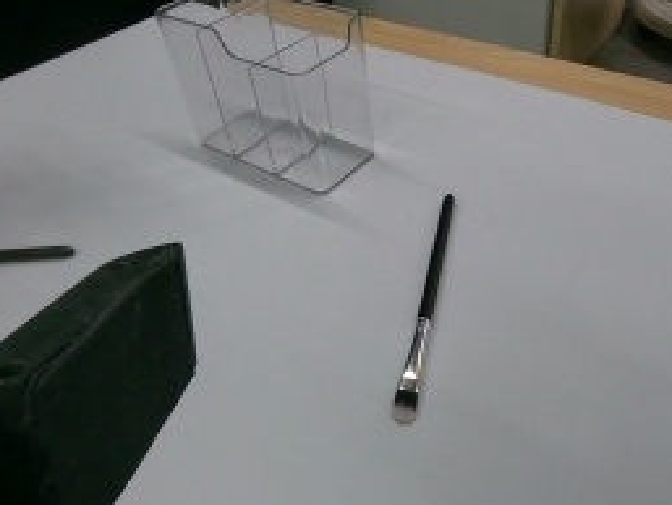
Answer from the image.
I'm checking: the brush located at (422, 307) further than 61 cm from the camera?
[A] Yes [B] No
[B]
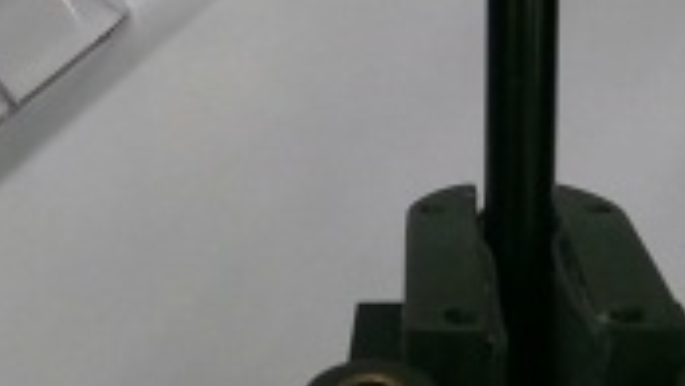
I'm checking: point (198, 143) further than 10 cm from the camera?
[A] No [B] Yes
[B]
